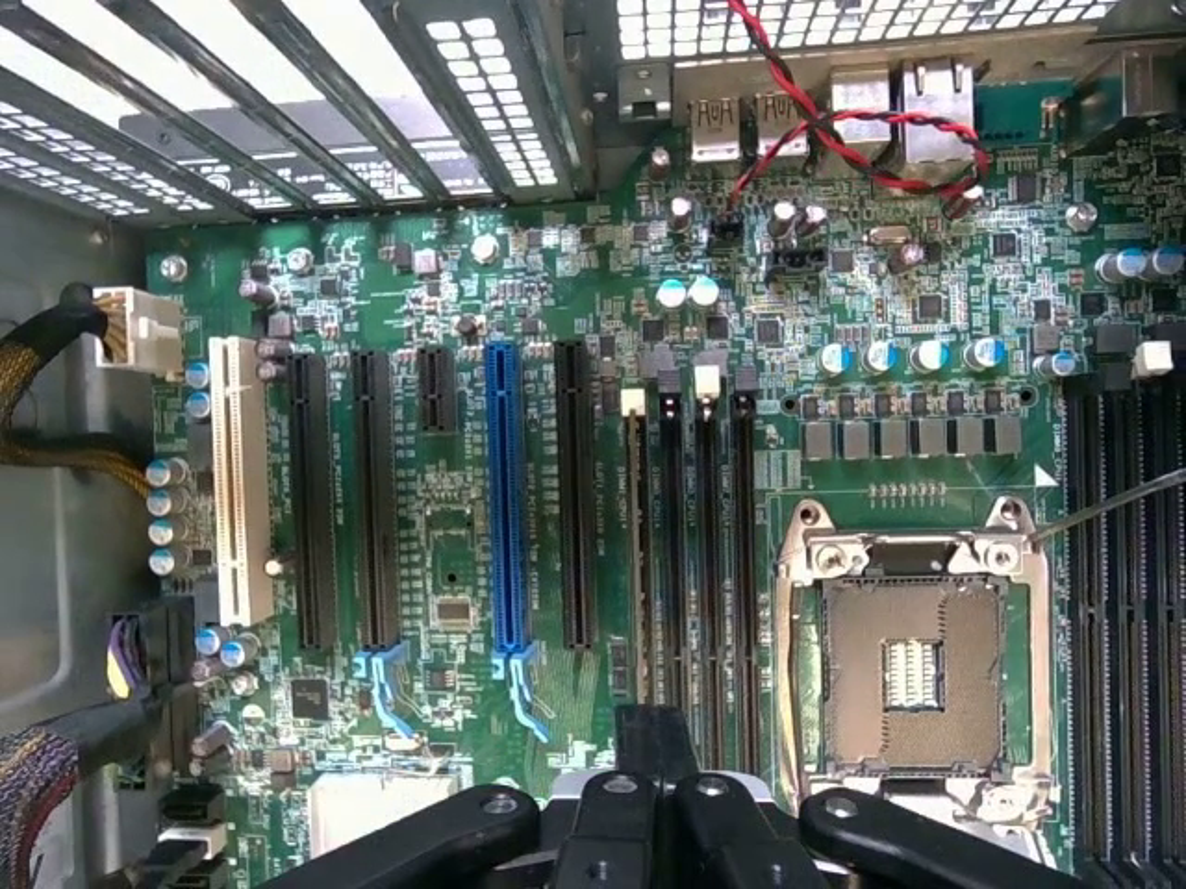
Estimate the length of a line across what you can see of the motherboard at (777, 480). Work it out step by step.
Actual span ≈ 28.3 cm
Edges: (154, 495), (1114, 473)
Span in the image = √((1114 - 154)² + (495 - 473)²) = 960 px
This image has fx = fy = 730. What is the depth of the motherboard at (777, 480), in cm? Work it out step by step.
Depth = focal length · actual span / span in the image = 730 · 28.3 / 960 = 21.5 cm
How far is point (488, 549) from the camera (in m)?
0.223
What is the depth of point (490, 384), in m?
0.213
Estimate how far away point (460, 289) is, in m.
0.223
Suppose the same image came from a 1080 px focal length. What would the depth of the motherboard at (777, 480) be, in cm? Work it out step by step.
Depth = focal length · actual span / span in the image = 1080 · 28.3 / 960 = 31.8 cm
